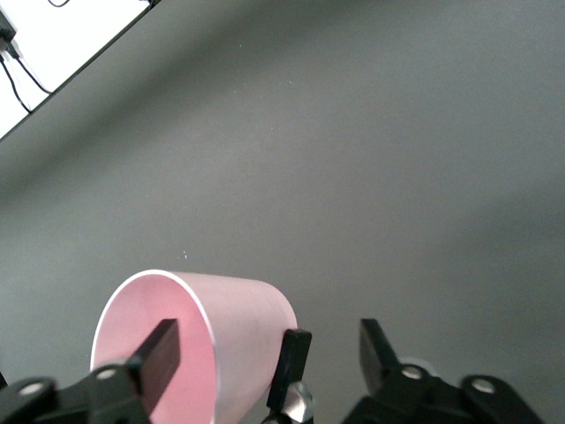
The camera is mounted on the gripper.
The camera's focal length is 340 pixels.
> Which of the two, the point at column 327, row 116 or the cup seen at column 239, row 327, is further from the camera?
The point at column 327, row 116
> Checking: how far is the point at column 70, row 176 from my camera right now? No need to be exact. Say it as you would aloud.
Seventy-five centimetres
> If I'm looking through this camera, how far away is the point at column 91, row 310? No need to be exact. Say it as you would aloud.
Eighty-two centimetres
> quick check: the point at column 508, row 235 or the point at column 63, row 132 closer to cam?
The point at column 508, row 235
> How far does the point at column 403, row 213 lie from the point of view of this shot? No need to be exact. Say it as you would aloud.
Fifty-six centimetres
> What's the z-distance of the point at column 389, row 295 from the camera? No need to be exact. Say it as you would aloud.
Fifty-nine centimetres
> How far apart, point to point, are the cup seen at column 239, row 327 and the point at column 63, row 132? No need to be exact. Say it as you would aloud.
Seventy-six centimetres
